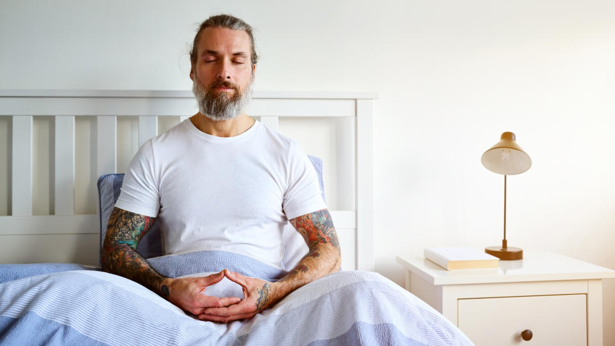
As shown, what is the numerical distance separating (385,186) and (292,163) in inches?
20.1

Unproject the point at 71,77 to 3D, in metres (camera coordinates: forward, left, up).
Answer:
(1.50, 0.81, 0.33)

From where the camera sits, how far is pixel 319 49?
1584mm

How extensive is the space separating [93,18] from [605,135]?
76.3 inches

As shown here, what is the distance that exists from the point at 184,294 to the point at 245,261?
0.16 metres

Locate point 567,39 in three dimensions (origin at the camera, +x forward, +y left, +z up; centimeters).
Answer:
(167, -100, 51)

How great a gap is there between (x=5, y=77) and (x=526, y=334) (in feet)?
6.06

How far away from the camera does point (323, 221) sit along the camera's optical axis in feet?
3.91

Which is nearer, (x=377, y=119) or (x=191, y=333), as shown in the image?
(x=191, y=333)

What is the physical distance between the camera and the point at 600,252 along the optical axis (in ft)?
5.57

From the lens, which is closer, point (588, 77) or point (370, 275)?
point (370, 275)

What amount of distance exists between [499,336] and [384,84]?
0.91m

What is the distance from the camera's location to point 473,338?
124 cm

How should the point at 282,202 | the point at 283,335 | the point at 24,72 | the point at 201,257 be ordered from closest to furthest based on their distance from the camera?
the point at 283,335 → the point at 201,257 → the point at 282,202 → the point at 24,72

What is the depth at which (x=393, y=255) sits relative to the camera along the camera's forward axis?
1.63m

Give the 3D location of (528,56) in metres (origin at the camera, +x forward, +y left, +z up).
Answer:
(1.66, -0.84, 0.44)

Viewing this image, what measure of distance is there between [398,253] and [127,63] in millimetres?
1188

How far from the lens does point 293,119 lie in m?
1.58

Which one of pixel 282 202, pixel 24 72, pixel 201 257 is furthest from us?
pixel 24 72

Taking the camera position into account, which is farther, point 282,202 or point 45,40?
point 45,40

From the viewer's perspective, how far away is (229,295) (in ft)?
3.04

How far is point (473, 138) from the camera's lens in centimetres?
164

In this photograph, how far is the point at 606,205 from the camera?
66.6 inches
